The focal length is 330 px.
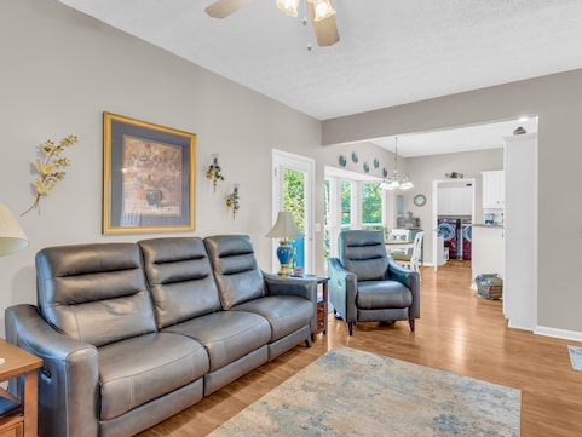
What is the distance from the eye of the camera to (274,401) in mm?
2211

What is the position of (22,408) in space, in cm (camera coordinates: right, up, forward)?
(-115, -82, 153)

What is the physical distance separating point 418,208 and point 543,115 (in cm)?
495

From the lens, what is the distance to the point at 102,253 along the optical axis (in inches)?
90.5

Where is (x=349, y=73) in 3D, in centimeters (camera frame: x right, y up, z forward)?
(60, 148, 329)

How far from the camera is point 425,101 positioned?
3.95 metres

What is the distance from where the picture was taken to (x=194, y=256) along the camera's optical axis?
2.82 m

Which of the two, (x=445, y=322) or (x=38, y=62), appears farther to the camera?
(x=445, y=322)

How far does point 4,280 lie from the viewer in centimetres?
216

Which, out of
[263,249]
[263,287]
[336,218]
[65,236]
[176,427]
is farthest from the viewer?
[336,218]

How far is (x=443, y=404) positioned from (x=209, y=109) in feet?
10.5

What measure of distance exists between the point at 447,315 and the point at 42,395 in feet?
12.7

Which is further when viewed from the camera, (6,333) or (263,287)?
(263,287)

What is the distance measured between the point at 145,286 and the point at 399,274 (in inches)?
101

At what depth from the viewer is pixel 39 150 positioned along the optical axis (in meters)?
2.30

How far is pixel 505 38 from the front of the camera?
99.4 inches

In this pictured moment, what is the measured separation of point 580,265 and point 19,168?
15.4 feet

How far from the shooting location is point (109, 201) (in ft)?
8.56

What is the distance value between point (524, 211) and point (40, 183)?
14.2ft

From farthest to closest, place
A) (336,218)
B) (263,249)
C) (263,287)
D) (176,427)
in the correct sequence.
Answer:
(336,218) → (263,249) → (263,287) → (176,427)

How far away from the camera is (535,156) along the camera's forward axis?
3.32 m

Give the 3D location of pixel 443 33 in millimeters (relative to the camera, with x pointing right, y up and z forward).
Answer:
(1213, 1467, 2504)

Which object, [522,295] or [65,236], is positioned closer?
[65,236]
